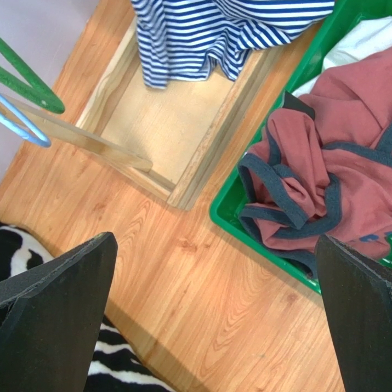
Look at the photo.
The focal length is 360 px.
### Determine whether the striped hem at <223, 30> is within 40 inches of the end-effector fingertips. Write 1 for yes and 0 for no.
1

